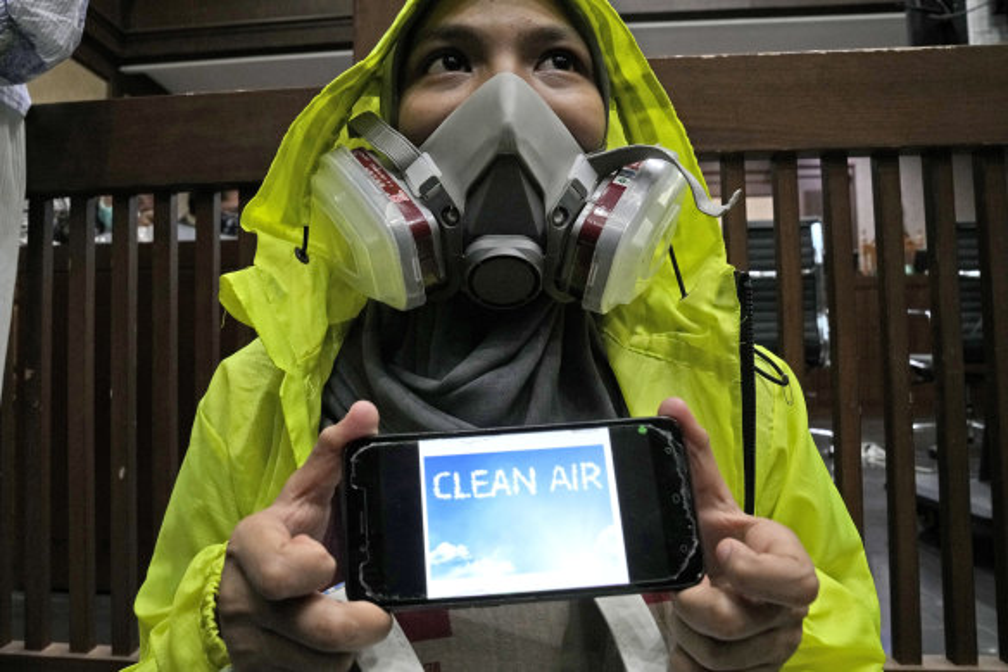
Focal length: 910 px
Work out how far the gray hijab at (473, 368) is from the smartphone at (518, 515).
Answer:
About 13.5 centimetres.
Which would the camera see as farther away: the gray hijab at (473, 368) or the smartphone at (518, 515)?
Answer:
The gray hijab.
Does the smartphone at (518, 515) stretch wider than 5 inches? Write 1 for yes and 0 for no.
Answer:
0
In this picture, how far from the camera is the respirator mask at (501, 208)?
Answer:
About 53.1 centimetres.
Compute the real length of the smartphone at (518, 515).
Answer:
About 14.9 centimetres.
